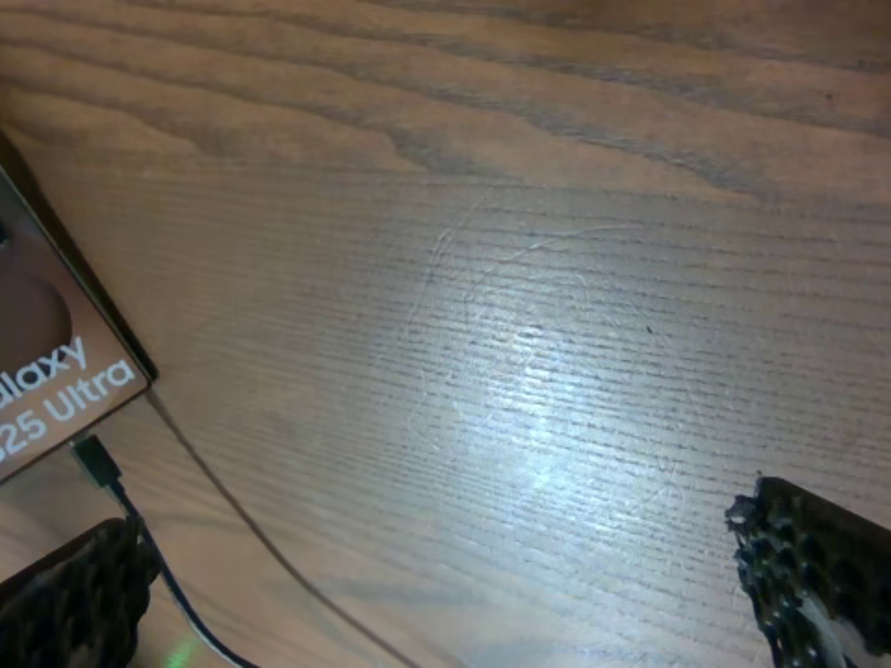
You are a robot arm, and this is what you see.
jaw tip to the phone distance (mm): 244
